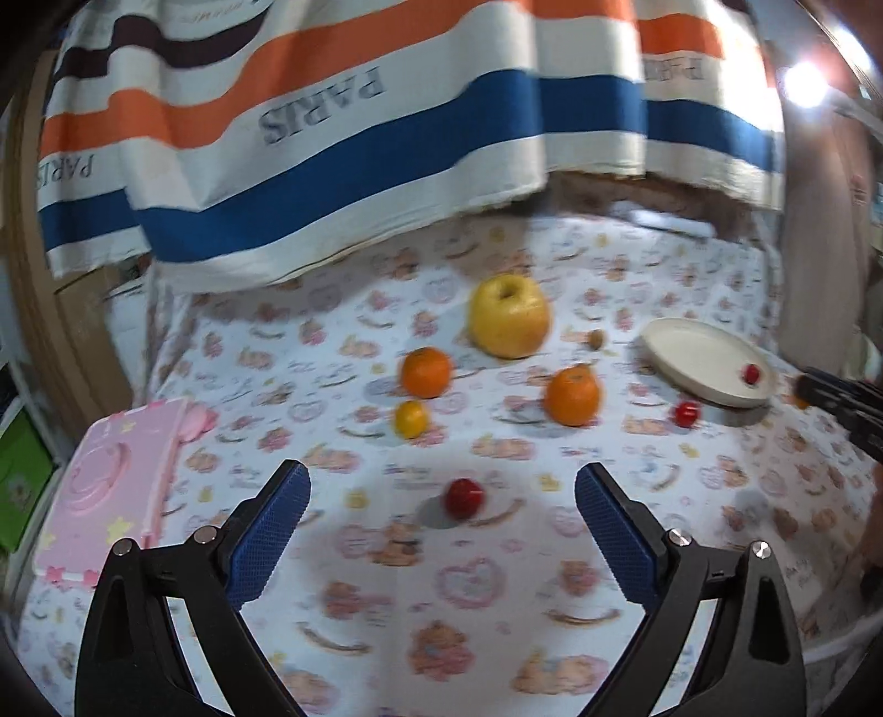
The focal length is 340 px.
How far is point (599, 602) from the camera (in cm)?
13.6
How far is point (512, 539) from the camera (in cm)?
18.0
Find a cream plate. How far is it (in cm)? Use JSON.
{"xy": [697, 354], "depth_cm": 33.6}
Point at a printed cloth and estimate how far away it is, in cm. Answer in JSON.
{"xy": [243, 143], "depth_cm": 22.5}
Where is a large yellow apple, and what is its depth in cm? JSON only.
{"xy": [510, 317], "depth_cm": 31.6}
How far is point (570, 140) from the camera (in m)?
0.268
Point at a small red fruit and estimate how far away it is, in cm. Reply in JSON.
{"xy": [464, 496], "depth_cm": 19.0}
